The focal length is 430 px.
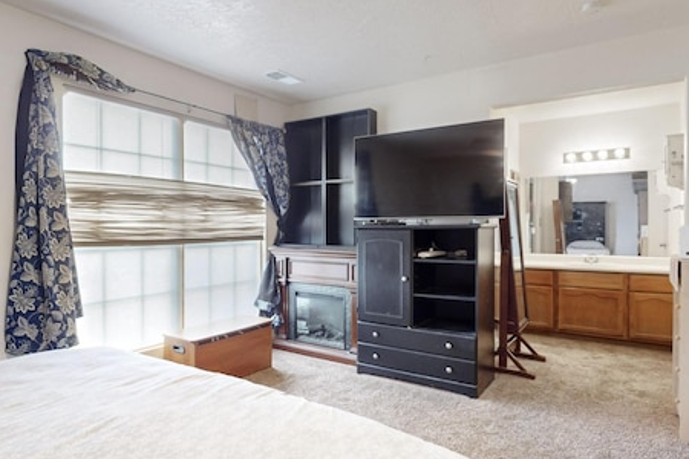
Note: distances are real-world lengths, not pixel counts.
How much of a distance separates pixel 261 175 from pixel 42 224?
2031 millimetres

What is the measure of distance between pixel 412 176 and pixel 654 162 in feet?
9.94

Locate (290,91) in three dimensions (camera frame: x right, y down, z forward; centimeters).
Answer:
(-55, -138, 430)

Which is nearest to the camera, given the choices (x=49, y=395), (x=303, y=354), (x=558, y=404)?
(x=49, y=395)

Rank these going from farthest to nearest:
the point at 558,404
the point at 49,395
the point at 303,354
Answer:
the point at 303,354, the point at 558,404, the point at 49,395

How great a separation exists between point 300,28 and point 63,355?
2.39 meters

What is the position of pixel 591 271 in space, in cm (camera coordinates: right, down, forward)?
(254, 43, 457)

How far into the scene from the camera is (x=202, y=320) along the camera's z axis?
3.85m

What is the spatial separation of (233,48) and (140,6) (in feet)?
2.47

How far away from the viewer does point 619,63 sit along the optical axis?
3187 millimetres

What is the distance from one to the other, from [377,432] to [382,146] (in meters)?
2.81

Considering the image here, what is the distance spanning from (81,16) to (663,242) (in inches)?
221

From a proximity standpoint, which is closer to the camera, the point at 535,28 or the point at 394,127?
the point at 535,28

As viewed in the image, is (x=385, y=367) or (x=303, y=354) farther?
(x=303, y=354)

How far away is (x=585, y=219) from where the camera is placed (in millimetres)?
5083

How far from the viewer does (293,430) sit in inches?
45.8

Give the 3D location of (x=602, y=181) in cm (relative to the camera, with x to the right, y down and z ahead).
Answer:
(291, -55, 501)

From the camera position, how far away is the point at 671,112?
15.4ft

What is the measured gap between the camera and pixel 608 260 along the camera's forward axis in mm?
4880

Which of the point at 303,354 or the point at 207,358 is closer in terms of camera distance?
the point at 207,358

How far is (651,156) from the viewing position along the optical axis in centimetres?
476

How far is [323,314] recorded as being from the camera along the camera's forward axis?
4.11 meters

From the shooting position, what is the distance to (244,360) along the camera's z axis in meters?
3.33
